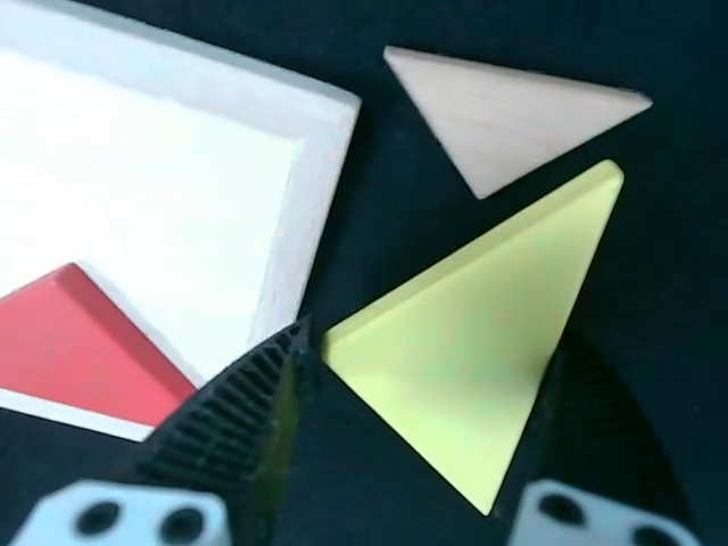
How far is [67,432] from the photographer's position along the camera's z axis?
0.175 m

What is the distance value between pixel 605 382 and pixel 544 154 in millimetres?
48

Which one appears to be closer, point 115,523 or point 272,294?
point 115,523

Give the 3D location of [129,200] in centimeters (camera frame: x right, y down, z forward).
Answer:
(-5.5, -1.5, 12.5)

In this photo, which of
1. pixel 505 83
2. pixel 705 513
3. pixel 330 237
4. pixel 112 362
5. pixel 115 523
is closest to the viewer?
pixel 115 523

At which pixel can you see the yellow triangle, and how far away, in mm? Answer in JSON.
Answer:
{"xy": [478, 364], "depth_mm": 119}

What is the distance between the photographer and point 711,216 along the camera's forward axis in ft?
0.387

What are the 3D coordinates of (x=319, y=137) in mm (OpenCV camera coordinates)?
(-8, -27, 111)

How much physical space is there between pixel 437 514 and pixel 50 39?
0.182 metres

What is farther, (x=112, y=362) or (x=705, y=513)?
(x=705, y=513)

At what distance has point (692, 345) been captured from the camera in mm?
138

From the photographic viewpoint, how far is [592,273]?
0.421 feet

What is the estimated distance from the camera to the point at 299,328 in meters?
0.124

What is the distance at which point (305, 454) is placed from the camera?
0.567 feet

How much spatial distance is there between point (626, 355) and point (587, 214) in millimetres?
61

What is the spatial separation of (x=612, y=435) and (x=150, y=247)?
111mm

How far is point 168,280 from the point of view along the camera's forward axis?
0.137 metres

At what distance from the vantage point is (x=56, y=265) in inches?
5.41

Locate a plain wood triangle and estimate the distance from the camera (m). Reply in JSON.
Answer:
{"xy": [512, 108], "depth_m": 0.104}
